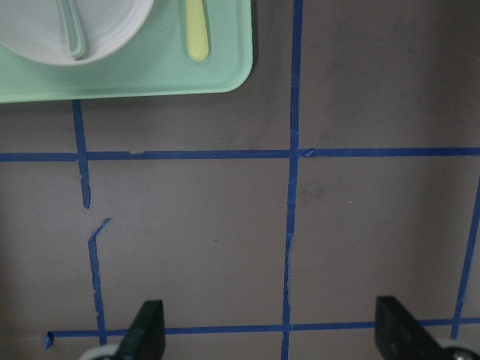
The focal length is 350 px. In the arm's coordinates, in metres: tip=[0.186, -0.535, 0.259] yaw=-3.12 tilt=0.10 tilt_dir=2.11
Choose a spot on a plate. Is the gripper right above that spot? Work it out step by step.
Plate: at (32, 30)
Spot straight below the gripper: (242, 189)
Gap right in the image ~ -0.214 m
Gap up in the image ~ 0.179 m
Image right, in the arm's axes = (cos(yaw), sin(yaw)) = (cos(-3.12), sin(-3.12)) = (-1.000, -0.022)
Image up, in the arm's axes = (-sin(yaw), cos(yaw)) = (0.022, -1.000)
Move = gap right * image right + gap up * image up = -0.214 * (-1.000, -0.022) + 0.179 * (0.022, -1.000) = (0.218, -0.174) m
New position = tip + move = (0.186, -0.535) + (0.218, -0.174) = (0.404, -0.709) m
Distance to move = sqrt(0.218**2 + (-0.174)**2) = 0.279 m
Lined up (within 0.02 m)? 0.279 >= 0.02, so no
